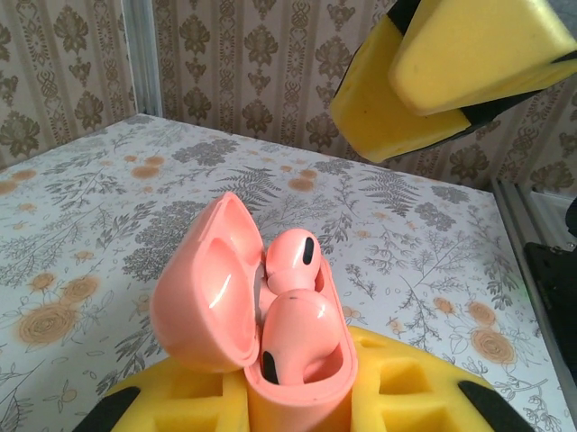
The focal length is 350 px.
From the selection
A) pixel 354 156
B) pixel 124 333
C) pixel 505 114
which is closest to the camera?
pixel 124 333

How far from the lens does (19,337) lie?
0.285 metres

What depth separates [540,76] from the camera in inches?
3.58

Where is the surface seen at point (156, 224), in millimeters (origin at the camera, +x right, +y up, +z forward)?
(-166, -10, 429)

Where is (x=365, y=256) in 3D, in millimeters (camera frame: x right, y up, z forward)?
(88, -48, 419)

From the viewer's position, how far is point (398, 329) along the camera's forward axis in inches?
13.10

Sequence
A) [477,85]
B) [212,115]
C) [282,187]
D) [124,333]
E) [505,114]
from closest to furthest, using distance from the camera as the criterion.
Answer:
[477,85] < [124,333] < [282,187] < [505,114] < [212,115]

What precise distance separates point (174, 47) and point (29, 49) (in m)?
0.263

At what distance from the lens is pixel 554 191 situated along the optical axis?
62.0 centimetres

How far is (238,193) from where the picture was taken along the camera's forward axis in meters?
0.512

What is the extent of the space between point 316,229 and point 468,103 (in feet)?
1.197

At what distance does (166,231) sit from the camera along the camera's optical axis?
41.9 cm

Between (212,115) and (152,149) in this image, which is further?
(212,115)

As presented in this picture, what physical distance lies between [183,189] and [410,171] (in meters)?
0.434

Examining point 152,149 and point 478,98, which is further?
point 152,149

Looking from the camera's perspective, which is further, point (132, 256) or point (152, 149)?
point (152, 149)

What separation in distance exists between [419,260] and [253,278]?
38.1 centimetres

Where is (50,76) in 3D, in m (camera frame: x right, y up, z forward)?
(-0.396, 0.231, 0.571)

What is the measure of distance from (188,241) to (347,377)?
39 mm

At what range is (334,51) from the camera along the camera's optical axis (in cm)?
62.1

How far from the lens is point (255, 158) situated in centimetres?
61.1

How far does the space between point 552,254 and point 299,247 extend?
0.488m

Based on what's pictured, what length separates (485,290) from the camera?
39.2cm
